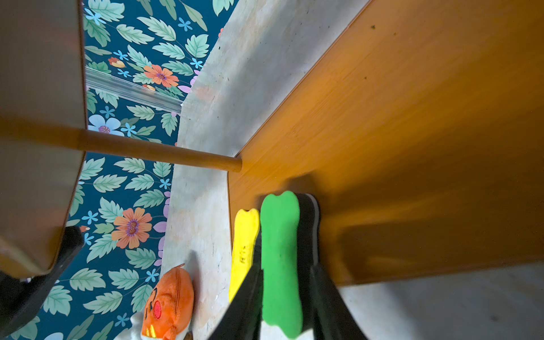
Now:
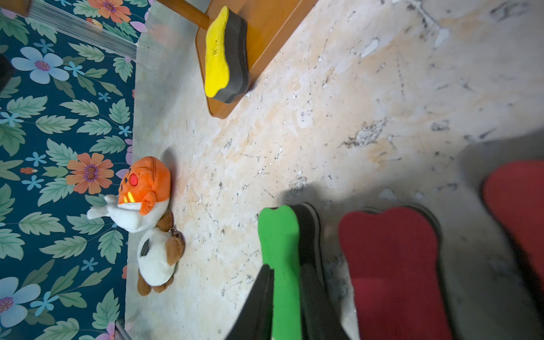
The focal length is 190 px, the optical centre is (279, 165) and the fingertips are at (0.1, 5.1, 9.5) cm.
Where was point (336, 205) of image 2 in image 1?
out of view
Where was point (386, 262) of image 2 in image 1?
out of view
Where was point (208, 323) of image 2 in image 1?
out of view
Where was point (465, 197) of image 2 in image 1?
out of view
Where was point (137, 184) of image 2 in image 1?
[160, 317]
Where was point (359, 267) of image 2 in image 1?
out of view
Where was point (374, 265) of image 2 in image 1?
out of view
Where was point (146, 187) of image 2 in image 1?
[168, 322]
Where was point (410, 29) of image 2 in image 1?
out of view
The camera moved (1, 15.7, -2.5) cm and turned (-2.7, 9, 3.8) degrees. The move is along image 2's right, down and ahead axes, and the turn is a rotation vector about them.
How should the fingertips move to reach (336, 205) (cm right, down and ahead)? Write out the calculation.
Match in image 1: out of view, so can't triangulate
Estimated depth ≈ 11.3 cm
Right of the camera ≈ 3.3 cm
Down from the camera ≈ 2.2 cm
From the fingertips = (right, down, depth) - fingertips = (3.3, 2.2, 11.3) - (0.1, 5.1, 9.5) = (3.2, -2.9, 1.8) cm
Would closing now pinch that exact spot? no
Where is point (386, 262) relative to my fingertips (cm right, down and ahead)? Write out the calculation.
Match in image 1: out of view, so can't triangulate
Estimated depth ≈ 7.7 cm
Right of the camera ≈ 4.3 cm
Down from the camera ≈ 3.7 cm
From the fingertips = (right, down, depth) - fingertips = (4.3, 3.7, 7.7) - (0.1, 5.1, 9.5) = (4.2, -1.4, -1.8) cm
Would closing now pinch that exact spot? no
